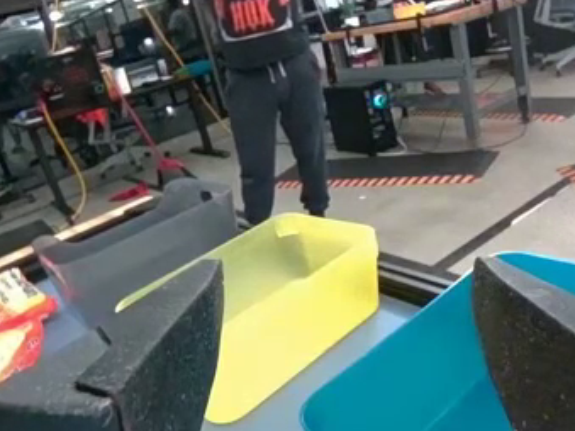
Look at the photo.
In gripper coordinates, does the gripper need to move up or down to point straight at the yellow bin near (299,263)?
down
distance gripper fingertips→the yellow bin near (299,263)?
roughly 41.3 cm
